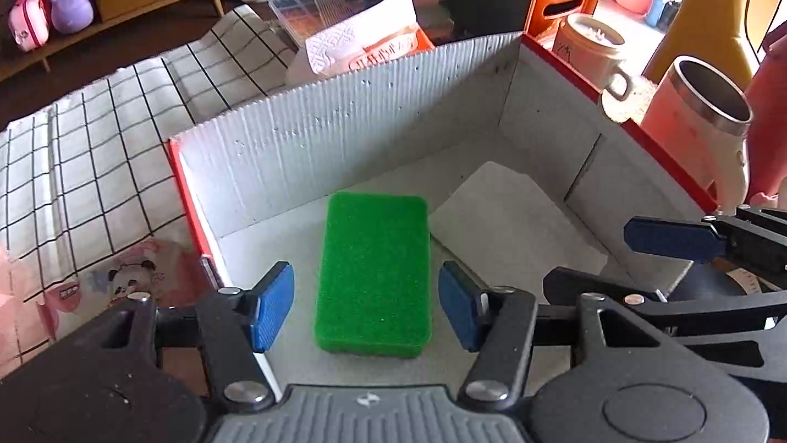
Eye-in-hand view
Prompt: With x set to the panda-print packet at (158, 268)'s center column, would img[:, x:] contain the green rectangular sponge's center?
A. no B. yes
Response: B.

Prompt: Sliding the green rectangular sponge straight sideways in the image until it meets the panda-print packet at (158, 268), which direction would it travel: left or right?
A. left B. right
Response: A.

